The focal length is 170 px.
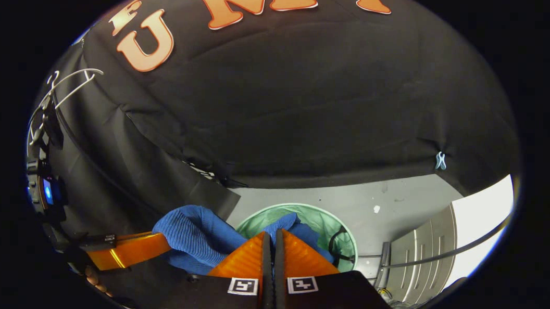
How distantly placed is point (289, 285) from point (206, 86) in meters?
0.674

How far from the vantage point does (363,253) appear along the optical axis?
0.664m

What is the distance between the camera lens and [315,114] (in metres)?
0.631

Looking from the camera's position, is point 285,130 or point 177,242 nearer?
point 177,242

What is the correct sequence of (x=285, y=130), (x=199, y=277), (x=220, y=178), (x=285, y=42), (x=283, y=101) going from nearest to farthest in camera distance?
1. (x=199, y=277)
2. (x=285, y=42)
3. (x=283, y=101)
4. (x=285, y=130)
5. (x=220, y=178)

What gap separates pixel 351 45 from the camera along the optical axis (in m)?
0.388

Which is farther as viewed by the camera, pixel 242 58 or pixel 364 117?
pixel 364 117

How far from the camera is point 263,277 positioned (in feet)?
0.226

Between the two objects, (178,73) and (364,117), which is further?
(364,117)

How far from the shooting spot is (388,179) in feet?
2.985

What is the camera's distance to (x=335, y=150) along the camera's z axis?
78.3 cm

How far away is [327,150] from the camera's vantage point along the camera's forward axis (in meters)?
0.789

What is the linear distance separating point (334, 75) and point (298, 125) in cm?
28.4

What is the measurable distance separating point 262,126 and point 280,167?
32.9 centimetres

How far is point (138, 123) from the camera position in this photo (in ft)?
2.024

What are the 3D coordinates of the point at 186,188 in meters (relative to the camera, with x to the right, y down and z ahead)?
(-0.549, 0.236, 0.917)

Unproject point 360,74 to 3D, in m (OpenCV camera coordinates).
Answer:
(0.298, -0.318, 0.464)

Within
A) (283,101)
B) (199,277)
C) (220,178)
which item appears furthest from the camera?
(220,178)

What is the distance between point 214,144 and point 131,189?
58.6 cm

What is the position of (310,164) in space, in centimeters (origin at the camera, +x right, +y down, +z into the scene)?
(19.4, 6.1, 89.0)

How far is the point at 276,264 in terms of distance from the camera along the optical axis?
8.3 cm

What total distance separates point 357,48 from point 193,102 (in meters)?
0.673

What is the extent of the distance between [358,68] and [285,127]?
408 millimetres
